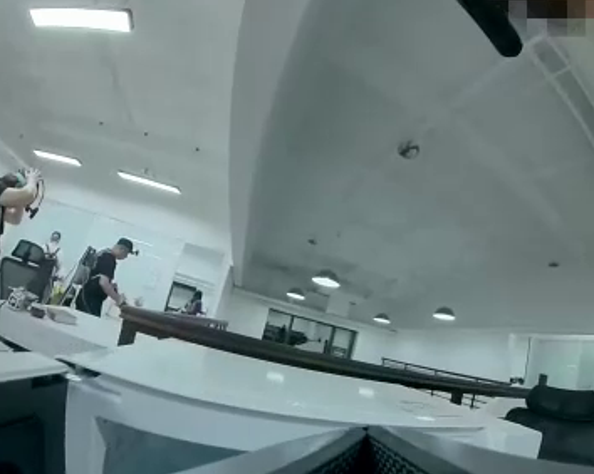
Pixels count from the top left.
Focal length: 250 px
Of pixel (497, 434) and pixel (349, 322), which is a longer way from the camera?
Pixel (349, 322).
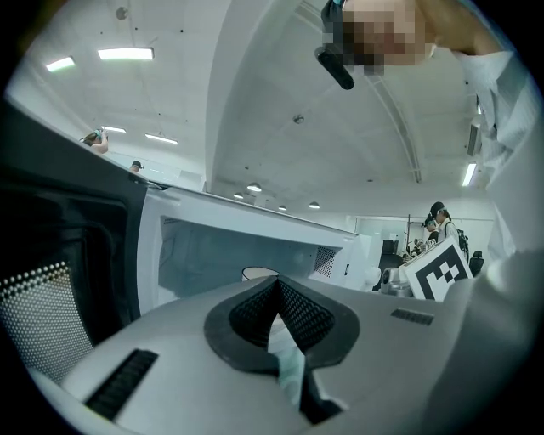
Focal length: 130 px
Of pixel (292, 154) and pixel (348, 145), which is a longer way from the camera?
Pixel (292, 154).
